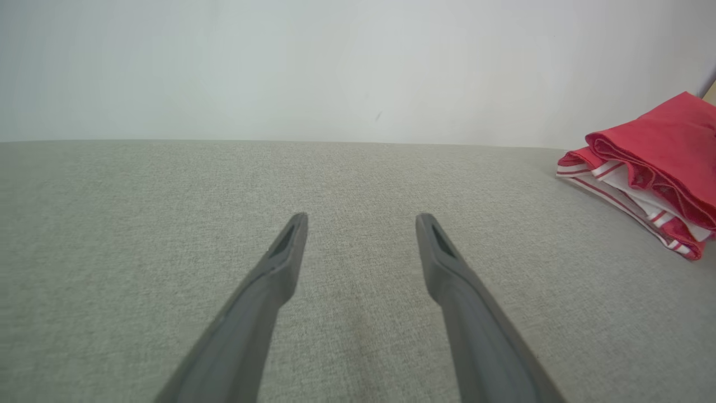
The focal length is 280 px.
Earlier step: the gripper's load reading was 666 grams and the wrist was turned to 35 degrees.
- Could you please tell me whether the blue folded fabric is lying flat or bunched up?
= The fabric is red, and it's folded in a pile.
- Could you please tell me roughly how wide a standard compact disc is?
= About 12 centimetres across.
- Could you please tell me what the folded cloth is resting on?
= The grey surface.
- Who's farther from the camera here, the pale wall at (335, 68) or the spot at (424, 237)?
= pale wall at (335, 68)
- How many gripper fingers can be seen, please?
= Two.
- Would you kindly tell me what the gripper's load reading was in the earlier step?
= 666 grams.
